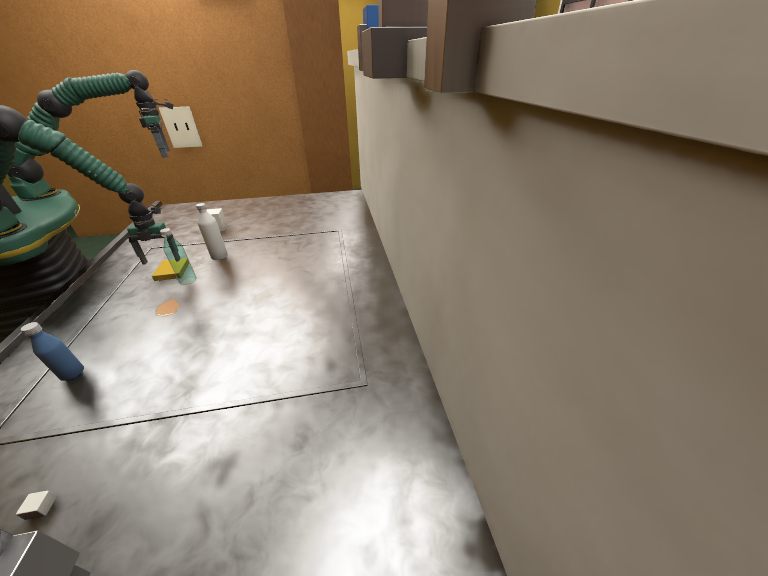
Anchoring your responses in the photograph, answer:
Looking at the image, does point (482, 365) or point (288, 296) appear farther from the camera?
point (288, 296)

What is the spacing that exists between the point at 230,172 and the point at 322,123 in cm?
112.0

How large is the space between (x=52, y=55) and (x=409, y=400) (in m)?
4.002

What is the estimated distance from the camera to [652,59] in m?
0.172

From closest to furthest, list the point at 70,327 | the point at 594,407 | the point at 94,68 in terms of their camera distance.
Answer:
the point at 594,407
the point at 70,327
the point at 94,68

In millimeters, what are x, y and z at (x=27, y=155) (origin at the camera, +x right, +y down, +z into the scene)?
(-1394, -518, 1236)

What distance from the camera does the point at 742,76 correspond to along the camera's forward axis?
0.449 feet

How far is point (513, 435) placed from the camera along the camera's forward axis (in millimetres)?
438

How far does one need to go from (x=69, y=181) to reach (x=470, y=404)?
436.8 cm

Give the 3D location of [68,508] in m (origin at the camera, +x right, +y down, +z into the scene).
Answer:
(-0.619, 0.432, 0.620)

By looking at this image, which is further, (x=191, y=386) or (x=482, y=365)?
(x=191, y=386)

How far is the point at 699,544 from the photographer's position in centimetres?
20.8

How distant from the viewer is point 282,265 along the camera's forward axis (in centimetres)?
133.4

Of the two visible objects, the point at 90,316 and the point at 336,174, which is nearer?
the point at 90,316

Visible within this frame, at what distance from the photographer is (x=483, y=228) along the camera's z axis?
453 millimetres

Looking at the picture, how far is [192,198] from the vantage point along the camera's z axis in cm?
345.0

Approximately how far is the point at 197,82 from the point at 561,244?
12.066ft

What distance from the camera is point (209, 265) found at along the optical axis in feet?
4.403

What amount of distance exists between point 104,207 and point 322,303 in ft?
11.945

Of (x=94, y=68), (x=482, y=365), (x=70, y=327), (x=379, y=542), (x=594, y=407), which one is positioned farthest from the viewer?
(x=94, y=68)

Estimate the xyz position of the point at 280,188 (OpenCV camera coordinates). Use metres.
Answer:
(-1.164, -1.119, 3.556)

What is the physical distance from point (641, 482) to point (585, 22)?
33.7cm

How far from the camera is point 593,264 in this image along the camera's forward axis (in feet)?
0.874
